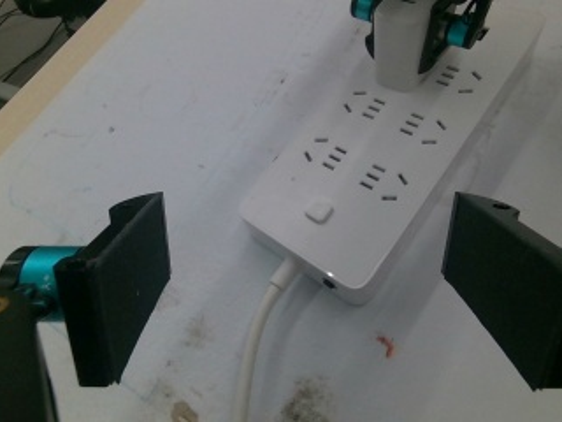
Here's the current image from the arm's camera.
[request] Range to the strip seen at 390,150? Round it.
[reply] Depth: 0.22 m.
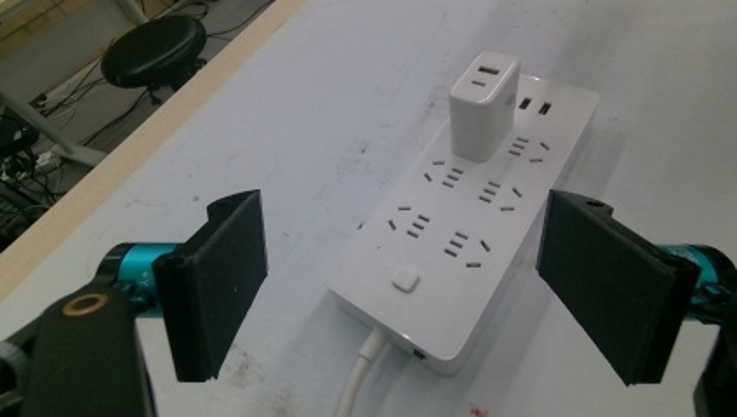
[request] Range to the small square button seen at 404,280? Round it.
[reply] Depth: 0.21 m.
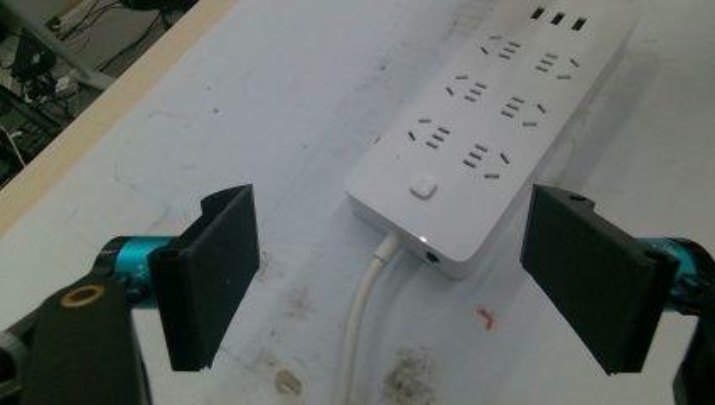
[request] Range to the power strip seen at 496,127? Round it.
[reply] Depth: 0.22 m.
